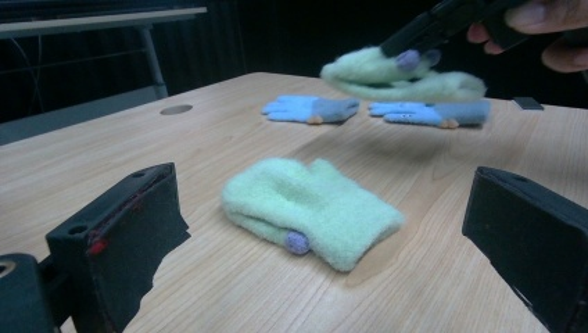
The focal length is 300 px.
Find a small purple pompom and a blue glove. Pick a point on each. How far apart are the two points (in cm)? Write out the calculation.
Small purple pompom: at (297, 240), depth ≈ 17.6 cm
Blue glove: at (312, 110), depth ≈ 38.4 cm
Gap in the image plane ≈ 11.7 cm
Depth gap = 38.4 − 17.6 = 20.8 cm
Straight-line distance = √(gap in the image plane² + depth gap²) = √(11.7² + 20.8²) = 23.9 cm
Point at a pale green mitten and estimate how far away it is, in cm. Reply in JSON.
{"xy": [293, 201], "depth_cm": 20.1}
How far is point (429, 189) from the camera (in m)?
0.230
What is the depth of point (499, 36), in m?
0.206
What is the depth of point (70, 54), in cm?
149.2
